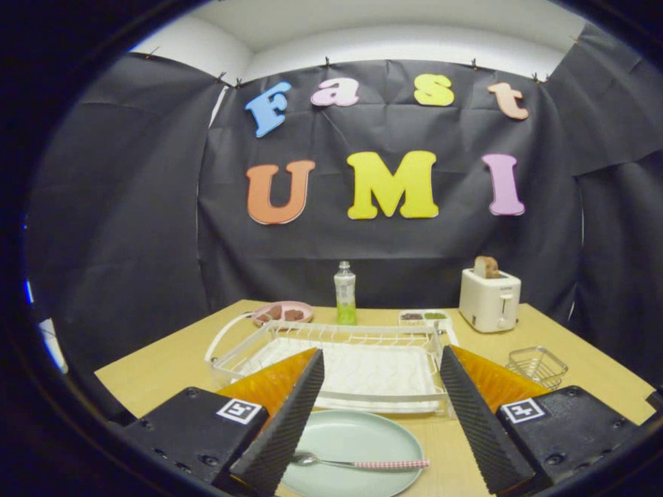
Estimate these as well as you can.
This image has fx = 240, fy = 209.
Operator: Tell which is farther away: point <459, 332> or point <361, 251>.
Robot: Point <361, 251>
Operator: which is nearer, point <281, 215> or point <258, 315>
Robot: Point <258, 315>
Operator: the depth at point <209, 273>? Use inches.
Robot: 40.1 inches
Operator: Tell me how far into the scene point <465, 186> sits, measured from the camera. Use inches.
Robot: 30.0 inches
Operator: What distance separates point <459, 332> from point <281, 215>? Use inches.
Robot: 30.6 inches
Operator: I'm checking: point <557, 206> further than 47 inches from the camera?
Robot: No
